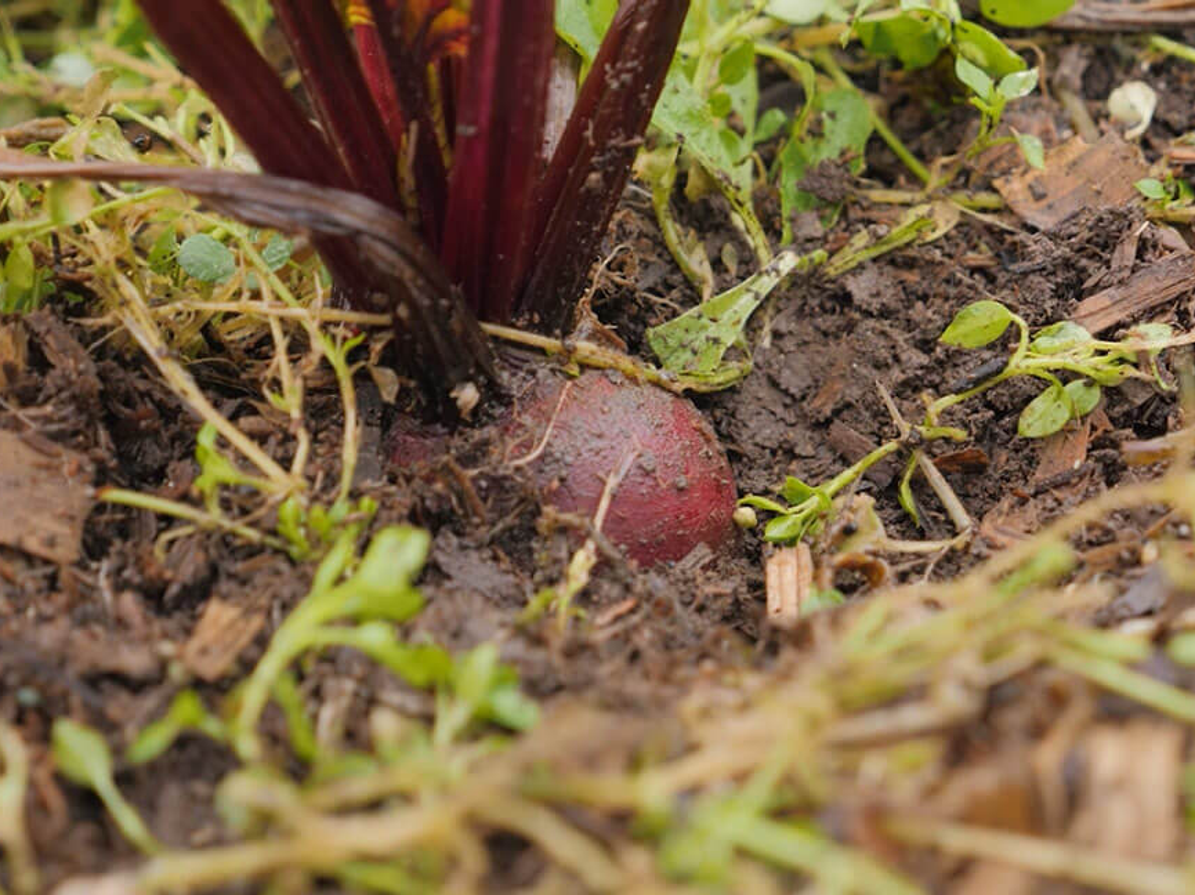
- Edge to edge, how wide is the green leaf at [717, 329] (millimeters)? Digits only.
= 19
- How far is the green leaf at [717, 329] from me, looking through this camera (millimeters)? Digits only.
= 451
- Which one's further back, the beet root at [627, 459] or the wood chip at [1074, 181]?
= wood chip
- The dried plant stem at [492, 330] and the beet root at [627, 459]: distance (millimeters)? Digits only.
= 41
